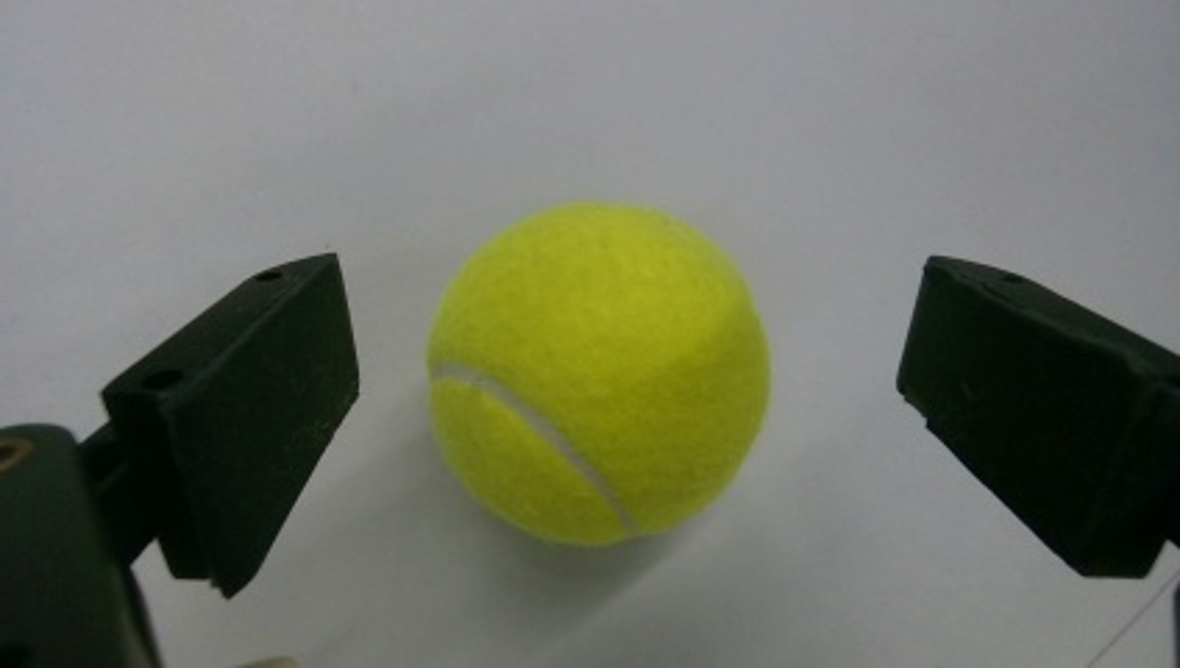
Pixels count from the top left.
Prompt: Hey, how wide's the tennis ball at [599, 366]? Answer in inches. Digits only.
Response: 2.4

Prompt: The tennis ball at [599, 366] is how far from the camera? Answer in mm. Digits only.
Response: 90

